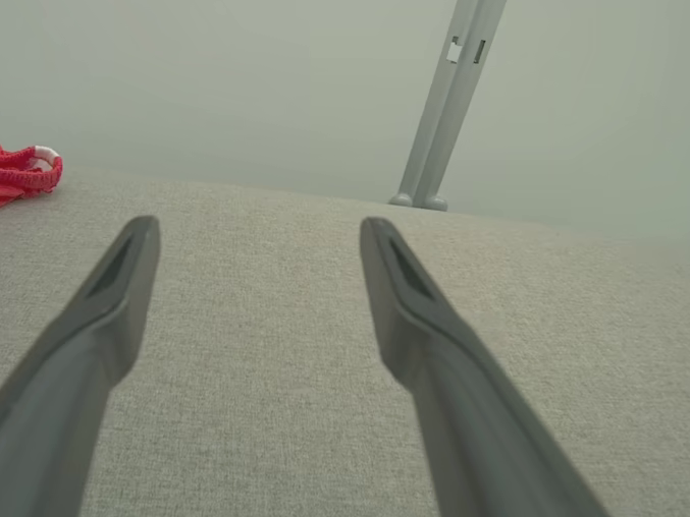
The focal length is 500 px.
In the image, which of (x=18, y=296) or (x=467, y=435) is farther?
(x=18, y=296)

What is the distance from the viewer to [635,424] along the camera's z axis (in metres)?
0.325

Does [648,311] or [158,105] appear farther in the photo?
[158,105]

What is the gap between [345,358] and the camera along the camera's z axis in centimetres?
30.4

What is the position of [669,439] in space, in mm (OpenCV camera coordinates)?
(179, 100, 323)

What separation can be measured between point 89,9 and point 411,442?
66.7 centimetres

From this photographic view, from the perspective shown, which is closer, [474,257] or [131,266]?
[131,266]

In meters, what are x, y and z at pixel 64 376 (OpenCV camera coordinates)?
(-0.038, 0.016, 0.064)

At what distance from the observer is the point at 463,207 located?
91.3 centimetres

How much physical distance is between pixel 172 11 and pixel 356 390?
59.0cm

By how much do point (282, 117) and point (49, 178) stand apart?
0.440 m

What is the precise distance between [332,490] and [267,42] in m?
0.618

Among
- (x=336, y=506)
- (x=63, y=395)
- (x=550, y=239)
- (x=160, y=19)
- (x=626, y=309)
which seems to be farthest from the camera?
(x=160, y=19)

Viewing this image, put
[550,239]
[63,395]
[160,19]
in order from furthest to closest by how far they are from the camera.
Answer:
1. [160,19]
2. [550,239]
3. [63,395]

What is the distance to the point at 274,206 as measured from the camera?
0.456 m

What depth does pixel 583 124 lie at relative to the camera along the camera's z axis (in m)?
0.866

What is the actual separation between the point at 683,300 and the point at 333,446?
36.7 cm

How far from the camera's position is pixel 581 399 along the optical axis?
32.9 centimetres

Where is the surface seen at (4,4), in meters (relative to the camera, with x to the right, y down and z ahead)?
(-0.461, -0.349, 0.573)

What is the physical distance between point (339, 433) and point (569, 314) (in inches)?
8.65

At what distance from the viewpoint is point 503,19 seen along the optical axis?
2.447 feet

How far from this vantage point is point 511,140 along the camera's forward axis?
858 mm

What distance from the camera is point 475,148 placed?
0.854 m
